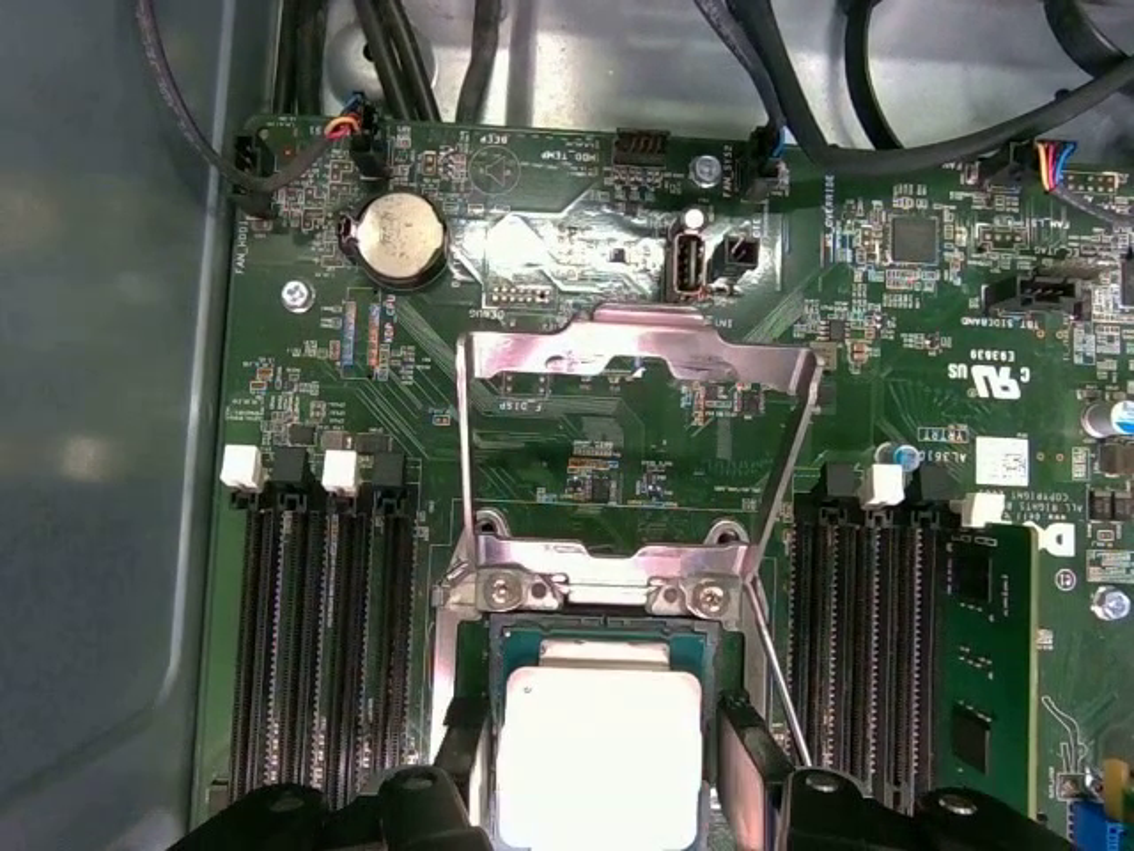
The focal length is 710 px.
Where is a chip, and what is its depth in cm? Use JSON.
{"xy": [911, 231], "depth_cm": 16.9}
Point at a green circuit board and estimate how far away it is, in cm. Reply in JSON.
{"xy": [869, 273], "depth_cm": 16.9}
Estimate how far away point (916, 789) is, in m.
0.156
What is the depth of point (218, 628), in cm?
15.6
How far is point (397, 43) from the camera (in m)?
0.179
